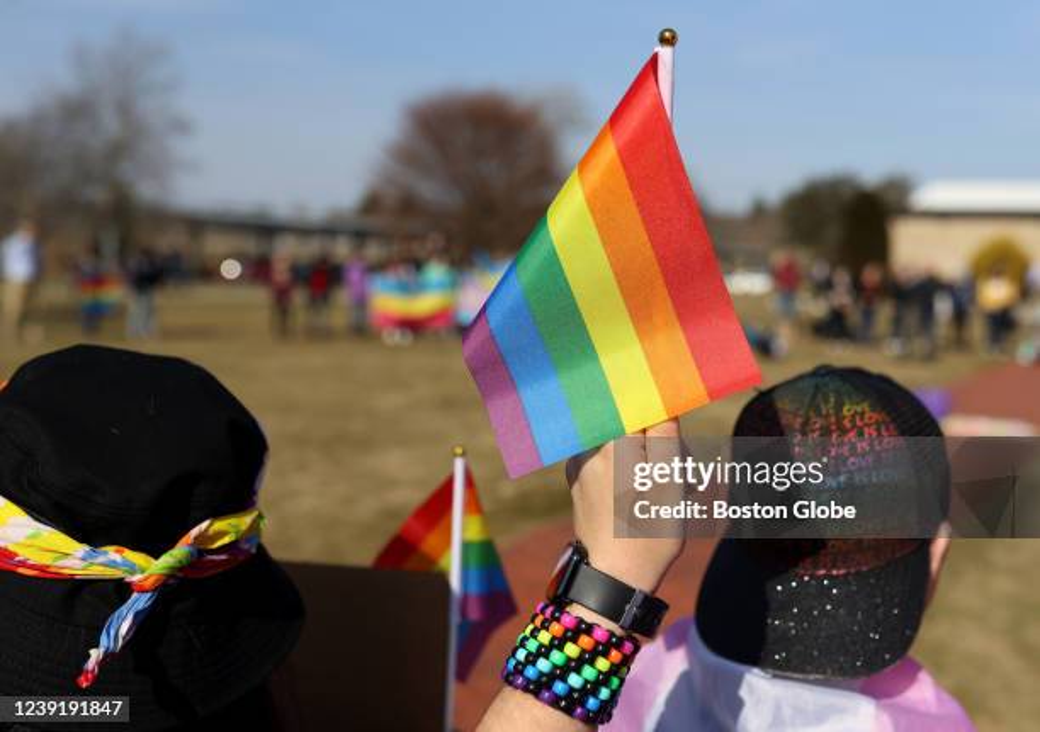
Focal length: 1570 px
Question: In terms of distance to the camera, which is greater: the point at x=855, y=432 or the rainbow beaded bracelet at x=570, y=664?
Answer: point at x=855, y=432

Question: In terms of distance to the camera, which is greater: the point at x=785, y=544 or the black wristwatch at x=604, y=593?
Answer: point at x=785, y=544

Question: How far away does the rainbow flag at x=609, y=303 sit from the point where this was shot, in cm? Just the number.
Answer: 93.7

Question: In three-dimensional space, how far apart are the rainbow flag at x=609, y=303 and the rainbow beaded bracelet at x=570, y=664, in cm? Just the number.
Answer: 21.6

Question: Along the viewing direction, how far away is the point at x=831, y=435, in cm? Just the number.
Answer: 103.8

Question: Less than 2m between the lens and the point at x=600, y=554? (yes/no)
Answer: Yes

